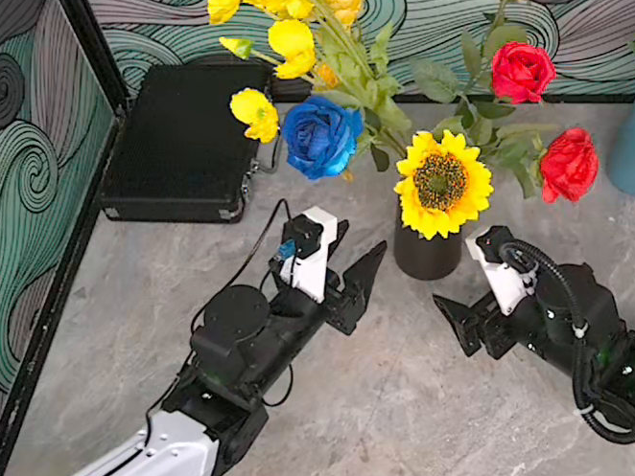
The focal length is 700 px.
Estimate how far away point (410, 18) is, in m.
1.161
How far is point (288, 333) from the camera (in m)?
0.685
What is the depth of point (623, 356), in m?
0.667
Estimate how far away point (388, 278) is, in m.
1.015
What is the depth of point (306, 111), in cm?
60.1
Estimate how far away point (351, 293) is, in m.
0.721
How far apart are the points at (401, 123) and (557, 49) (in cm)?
56.4
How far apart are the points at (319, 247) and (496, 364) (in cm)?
36.9
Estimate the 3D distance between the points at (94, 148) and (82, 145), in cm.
4.1
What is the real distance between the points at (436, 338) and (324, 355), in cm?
15.3
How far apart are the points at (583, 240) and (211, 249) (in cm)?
56.0
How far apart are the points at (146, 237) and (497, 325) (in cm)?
58.7
